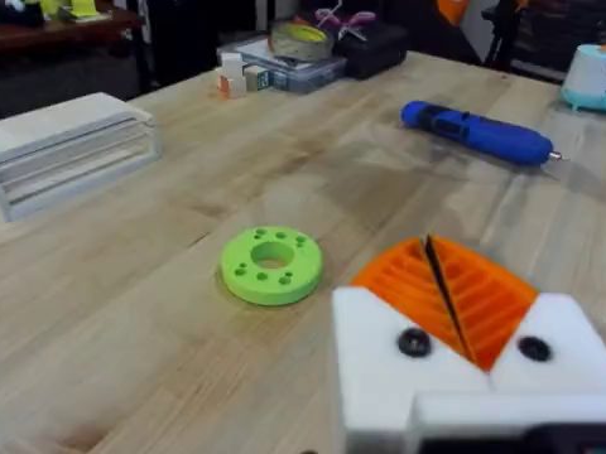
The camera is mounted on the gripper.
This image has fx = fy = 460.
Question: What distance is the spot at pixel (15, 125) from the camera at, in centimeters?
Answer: 50.4 cm from the camera.

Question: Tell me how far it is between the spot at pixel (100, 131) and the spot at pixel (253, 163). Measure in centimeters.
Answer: They're about 17.3 cm apart.

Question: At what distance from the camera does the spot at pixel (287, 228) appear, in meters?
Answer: Approximately 0.432 m.

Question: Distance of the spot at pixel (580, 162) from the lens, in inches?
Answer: 23.8 in.

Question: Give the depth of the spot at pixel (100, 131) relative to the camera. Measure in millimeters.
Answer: Maybe 520 mm.

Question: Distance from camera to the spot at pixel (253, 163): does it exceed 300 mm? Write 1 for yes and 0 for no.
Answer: 1

